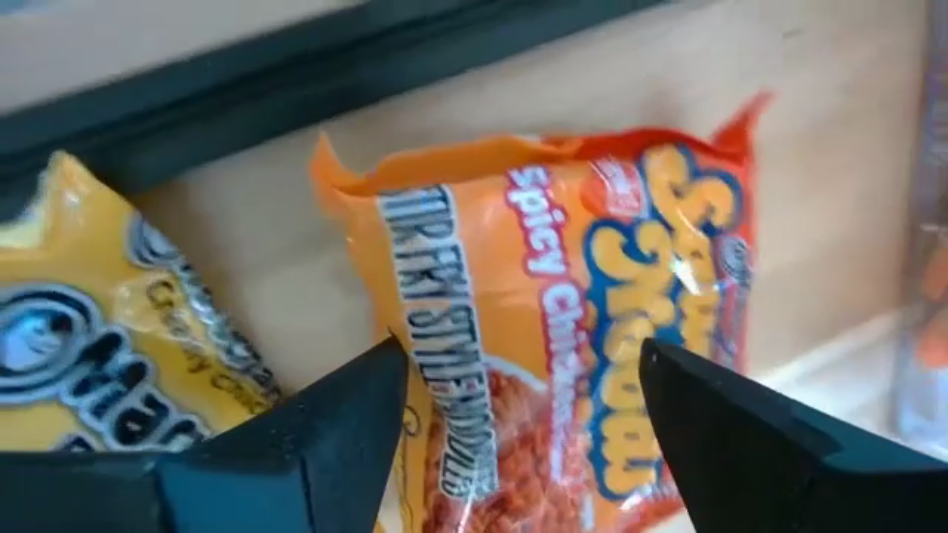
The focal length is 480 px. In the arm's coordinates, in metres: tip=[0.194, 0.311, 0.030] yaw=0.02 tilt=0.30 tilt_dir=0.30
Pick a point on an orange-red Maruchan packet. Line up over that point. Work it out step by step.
Orange-red Maruchan packet: pixel (593, 296)
Where the gripper would land: (522, 355)
Gap right in the image ~ 0.015 m
Gap up in the image ~ 0.014 m
Image right, in the arm's axes = (cos(yaw), sin(yaw)) = (cos(0.02), sin(0.02)) = (1.000, 0.020)
Image up, in the arm's axes = (-sin(yaw), cos(yaw)) = (-0.020, 1.000)
Move = gap right * image right + gap up * image up = 0.015 * (1.000, 0.020) + 0.014 * (-0.020, 1.000) = (0.015, 0.014) m
Target = tip + move = (0.194, 0.311) + (0.015, 0.014) = (0.209, 0.325) m
Distance to move = sqrt(0.015**2 + 0.014**2) = 0.021 m
Lined up before the move (within 0.02 m)? 0.021 >= 0.02, so no
